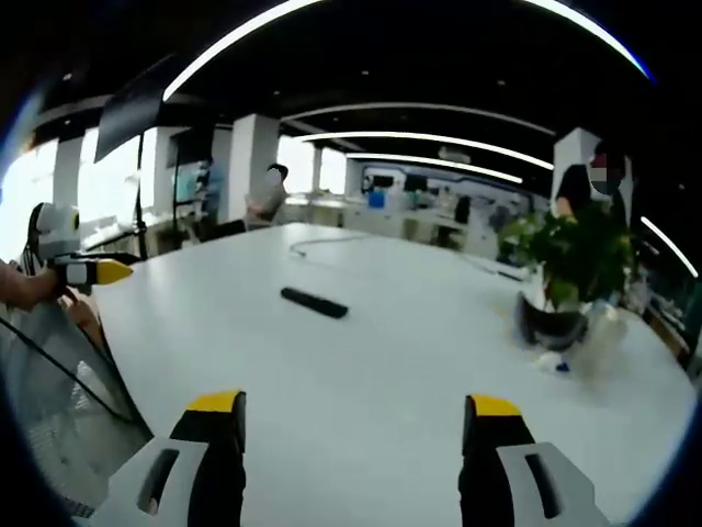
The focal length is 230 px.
Is it the case that the surface at (497, 189) is closer to the camera than the surface at (329, 481)? (yes/no)
Answer: No
Would you say the surface at (246, 314) or the surface at (278, 109) is farther from the camera?
Answer: The surface at (278, 109), by depth.
How much farther than the surface at (473, 290) is the surface at (184, 149) from the camera?
Answer: That's about 0.648 m.
What is the depth value of the surface at (525, 369)?
Answer: About 0.288 m from the camera.
The surface at (473, 290) to the surface at (329, 481), how far?
Answer: About 0.593 m apart.
